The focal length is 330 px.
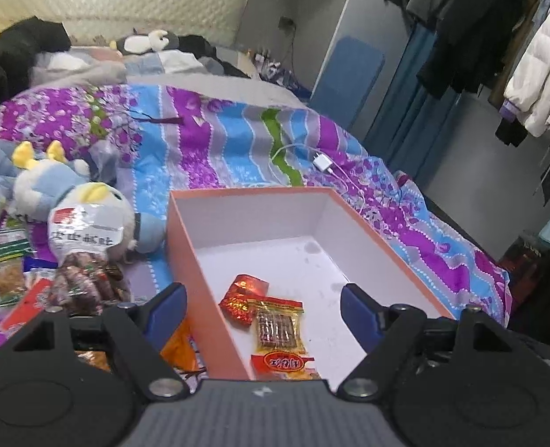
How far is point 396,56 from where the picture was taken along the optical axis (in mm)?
2121

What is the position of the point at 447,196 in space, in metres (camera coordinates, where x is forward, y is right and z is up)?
(2.262, 1.308, 0.199)

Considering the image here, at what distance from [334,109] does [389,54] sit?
75.9 cm

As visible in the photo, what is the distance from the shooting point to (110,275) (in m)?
0.40

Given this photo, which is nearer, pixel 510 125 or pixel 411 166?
pixel 510 125

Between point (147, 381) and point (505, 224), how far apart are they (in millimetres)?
2444

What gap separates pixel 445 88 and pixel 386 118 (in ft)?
3.45

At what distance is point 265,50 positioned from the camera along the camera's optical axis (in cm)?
205.3

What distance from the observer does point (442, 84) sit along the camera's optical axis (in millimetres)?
1349

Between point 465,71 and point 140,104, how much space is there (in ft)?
4.44

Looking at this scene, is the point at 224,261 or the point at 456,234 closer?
the point at 224,261

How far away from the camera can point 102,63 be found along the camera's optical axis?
0.83 m

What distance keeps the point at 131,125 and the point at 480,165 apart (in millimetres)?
2239

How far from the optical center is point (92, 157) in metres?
0.53

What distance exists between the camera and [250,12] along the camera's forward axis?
5.946 feet

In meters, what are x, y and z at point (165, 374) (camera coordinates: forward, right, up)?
(0.064, -0.024, -0.033)

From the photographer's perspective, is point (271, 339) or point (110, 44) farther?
point (110, 44)

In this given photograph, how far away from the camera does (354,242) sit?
57.5cm

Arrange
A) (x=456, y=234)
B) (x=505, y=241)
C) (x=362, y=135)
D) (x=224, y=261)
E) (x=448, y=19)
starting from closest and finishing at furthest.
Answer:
(x=224, y=261), (x=456, y=234), (x=448, y=19), (x=505, y=241), (x=362, y=135)

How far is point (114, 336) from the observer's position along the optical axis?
7.8 centimetres

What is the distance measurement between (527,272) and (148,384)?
1843 millimetres

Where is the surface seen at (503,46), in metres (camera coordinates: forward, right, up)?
(1.146, 1.124, 0.844)

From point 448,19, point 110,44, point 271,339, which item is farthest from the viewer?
point 110,44
